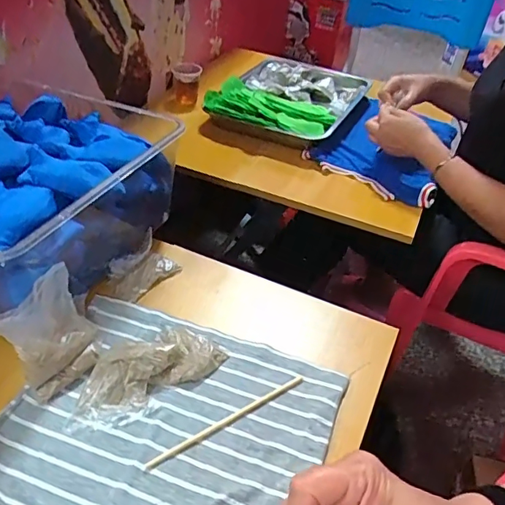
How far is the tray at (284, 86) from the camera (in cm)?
104.6
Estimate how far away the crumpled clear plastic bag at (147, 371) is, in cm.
46.5
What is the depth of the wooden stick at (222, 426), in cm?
44.5
